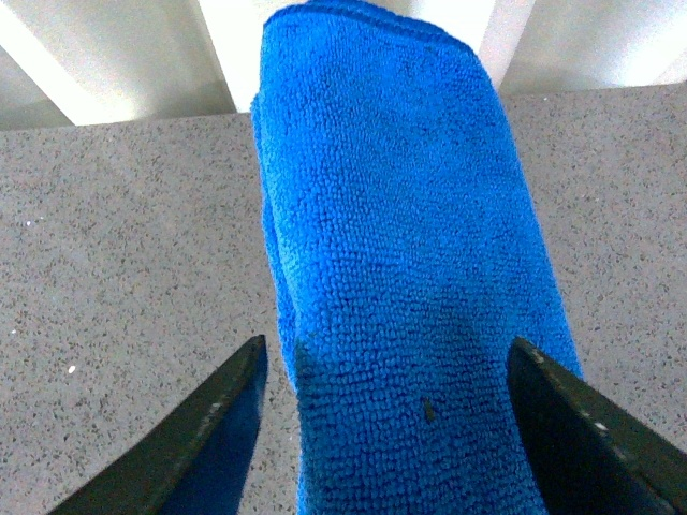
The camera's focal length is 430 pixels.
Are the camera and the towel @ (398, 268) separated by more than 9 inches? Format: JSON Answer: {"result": false}
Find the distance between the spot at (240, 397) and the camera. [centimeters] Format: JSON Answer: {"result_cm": 8.1}
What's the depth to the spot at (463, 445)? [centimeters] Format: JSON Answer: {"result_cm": 9.6}
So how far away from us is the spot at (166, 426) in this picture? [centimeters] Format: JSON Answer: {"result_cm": 7.0}
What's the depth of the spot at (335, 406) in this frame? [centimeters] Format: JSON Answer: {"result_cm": 9.2}
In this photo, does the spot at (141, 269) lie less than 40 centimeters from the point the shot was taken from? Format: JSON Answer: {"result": true}
